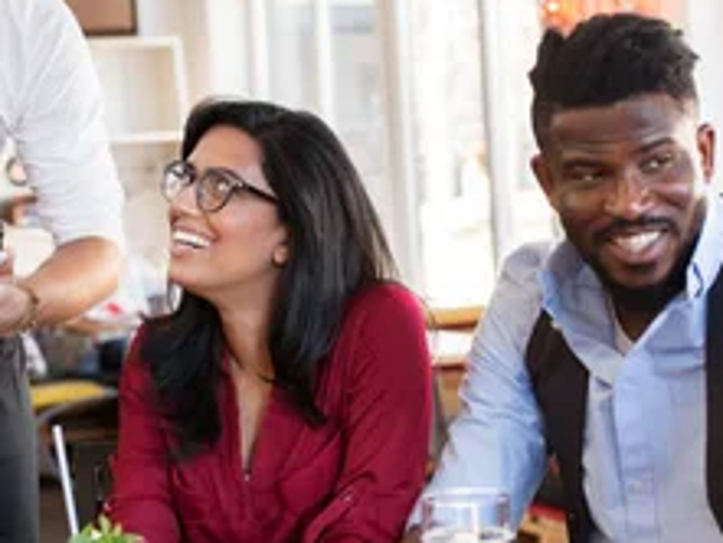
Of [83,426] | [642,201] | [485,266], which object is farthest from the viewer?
[485,266]

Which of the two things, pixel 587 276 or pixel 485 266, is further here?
pixel 485 266

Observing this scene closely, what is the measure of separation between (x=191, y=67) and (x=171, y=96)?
0.73 ft

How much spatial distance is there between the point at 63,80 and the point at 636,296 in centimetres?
110

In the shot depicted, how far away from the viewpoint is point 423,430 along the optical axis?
7.73 ft

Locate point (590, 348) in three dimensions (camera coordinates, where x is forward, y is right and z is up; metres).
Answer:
(2.18, 0.28, -0.09)

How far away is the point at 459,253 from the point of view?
24.2 ft

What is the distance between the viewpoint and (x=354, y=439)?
7.67 feet

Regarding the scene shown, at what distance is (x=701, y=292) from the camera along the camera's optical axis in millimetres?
2152

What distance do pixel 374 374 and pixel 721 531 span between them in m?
0.50

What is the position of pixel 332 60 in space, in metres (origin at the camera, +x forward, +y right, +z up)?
(8.34, -0.14, 0.99)

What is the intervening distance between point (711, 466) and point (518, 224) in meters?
4.84

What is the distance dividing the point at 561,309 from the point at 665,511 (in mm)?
278

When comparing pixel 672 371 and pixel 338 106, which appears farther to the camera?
pixel 338 106

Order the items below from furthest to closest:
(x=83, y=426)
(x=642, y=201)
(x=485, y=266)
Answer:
(x=485, y=266) → (x=83, y=426) → (x=642, y=201)

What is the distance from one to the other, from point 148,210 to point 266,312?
6.38 meters

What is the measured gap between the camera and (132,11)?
860 cm

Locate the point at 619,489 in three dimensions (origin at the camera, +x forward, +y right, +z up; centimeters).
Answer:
(217, 31, -26)

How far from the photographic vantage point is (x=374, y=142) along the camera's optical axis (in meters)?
7.93

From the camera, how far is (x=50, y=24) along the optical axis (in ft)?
9.31

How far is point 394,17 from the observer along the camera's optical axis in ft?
25.2

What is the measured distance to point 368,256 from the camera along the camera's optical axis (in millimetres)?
2540

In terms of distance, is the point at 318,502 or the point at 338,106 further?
the point at 338,106
